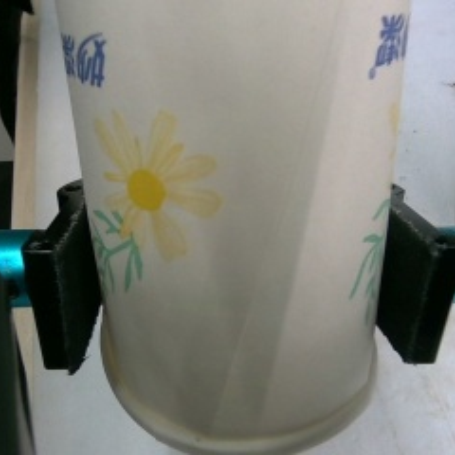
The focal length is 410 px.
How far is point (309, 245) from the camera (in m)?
0.071
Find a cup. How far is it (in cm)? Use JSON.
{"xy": [236, 93], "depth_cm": 6.1}
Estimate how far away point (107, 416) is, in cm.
16.7
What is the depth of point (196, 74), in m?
0.061
